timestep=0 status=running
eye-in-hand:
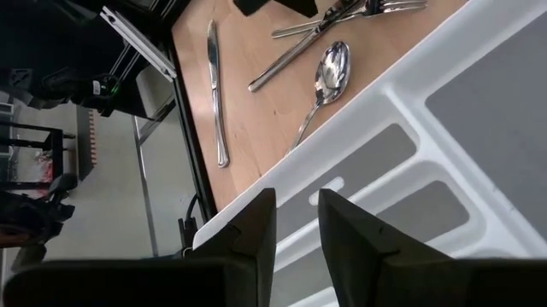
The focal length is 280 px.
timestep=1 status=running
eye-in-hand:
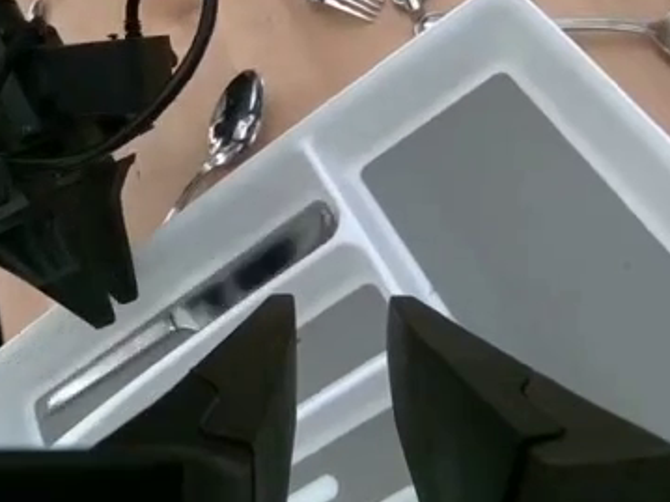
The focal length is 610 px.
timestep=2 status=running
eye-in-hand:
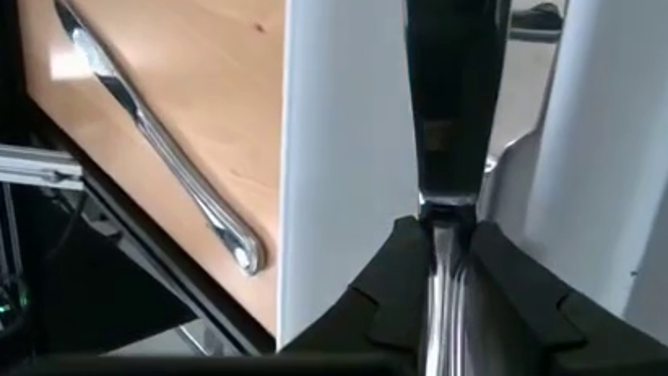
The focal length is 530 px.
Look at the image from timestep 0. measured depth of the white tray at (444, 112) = 212 millimeters
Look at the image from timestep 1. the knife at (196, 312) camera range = 355 millimeters
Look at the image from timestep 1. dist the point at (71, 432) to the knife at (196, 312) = 102 millimeters
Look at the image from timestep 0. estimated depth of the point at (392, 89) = 202 millimeters
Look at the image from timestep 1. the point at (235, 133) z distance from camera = 366 millimeters
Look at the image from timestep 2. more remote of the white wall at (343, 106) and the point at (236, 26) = The point at (236, 26)
